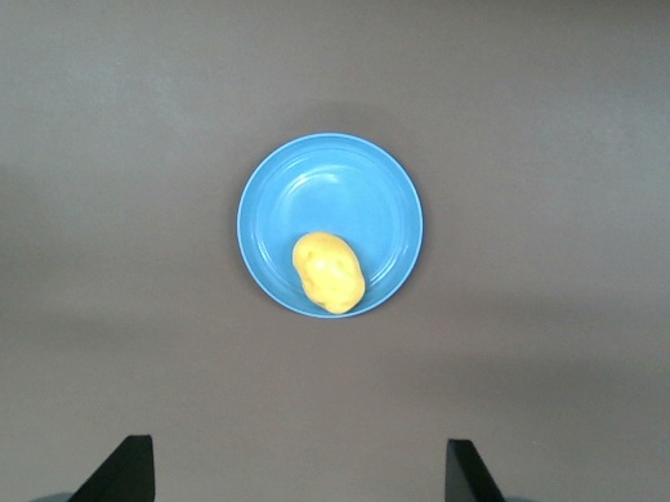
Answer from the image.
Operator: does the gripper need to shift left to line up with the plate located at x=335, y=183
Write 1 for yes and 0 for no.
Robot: 0
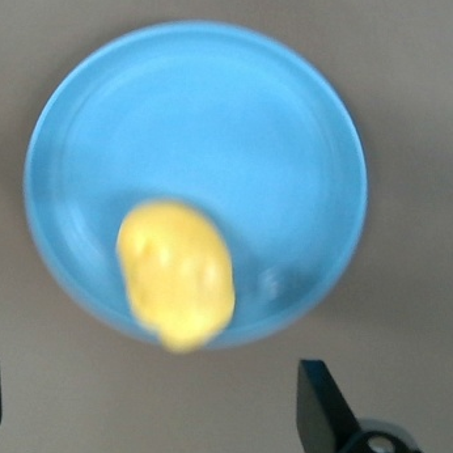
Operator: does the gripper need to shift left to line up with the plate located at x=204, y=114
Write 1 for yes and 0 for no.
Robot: 0
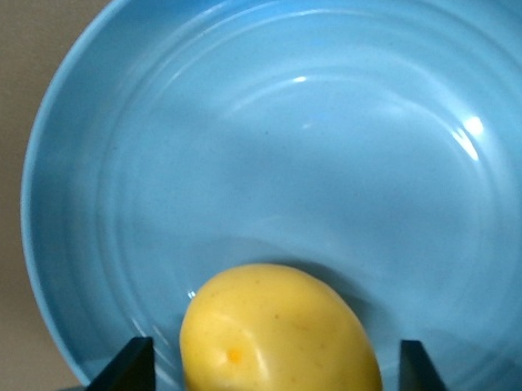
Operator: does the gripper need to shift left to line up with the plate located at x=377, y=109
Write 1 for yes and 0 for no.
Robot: 0
